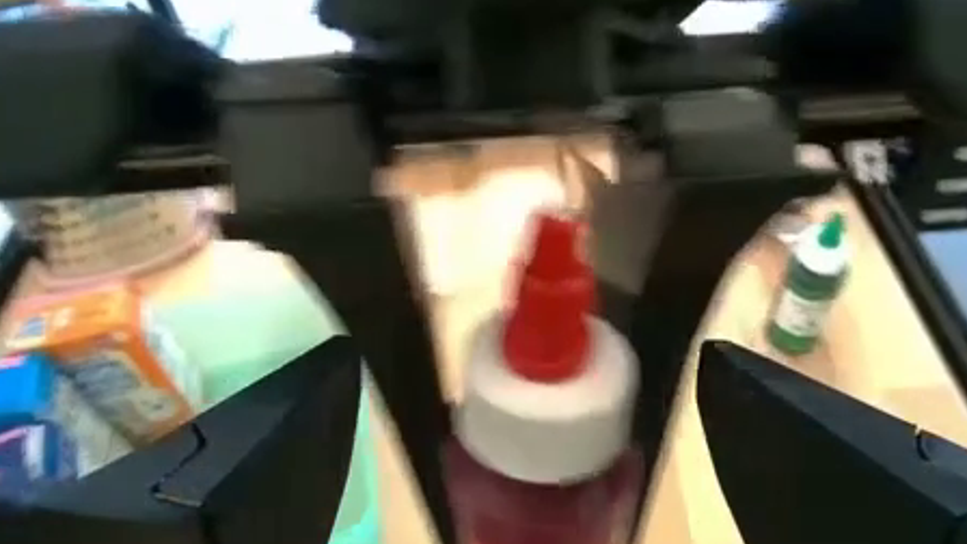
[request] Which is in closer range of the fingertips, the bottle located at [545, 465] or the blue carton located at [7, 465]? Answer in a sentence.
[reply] The bottle — that one's closer.
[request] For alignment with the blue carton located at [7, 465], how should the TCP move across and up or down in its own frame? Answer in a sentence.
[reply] It's 23.3 cm left and 16.0 cm down in the gripper's frame.
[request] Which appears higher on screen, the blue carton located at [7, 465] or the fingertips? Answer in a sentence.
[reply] In the photo, the fingertips appear higher than the blue carton located at [7, 465].
